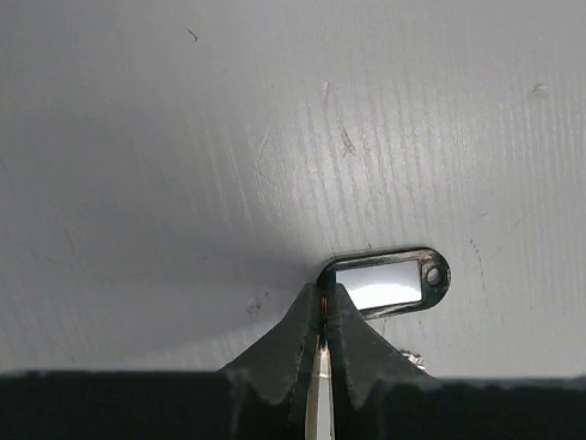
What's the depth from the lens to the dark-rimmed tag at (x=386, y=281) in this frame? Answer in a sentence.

That's 0.156 m.

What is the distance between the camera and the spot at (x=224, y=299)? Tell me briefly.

Around 0.149 m.

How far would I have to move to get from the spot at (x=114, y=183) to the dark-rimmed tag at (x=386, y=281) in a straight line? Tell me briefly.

Looks like 0.090 m.

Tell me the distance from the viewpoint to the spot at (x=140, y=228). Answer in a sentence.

It's roughly 0.138 m from the lens.

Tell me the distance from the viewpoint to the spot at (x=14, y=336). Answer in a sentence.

It's roughly 0.140 m from the lens.

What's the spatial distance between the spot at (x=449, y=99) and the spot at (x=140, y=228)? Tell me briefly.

Somewhere around 0.102 m.

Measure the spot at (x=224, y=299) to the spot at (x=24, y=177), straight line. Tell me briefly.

Roughly 0.064 m in a straight line.

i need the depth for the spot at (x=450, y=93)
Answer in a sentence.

The camera is 0.145 m from the spot at (x=450, y=93).

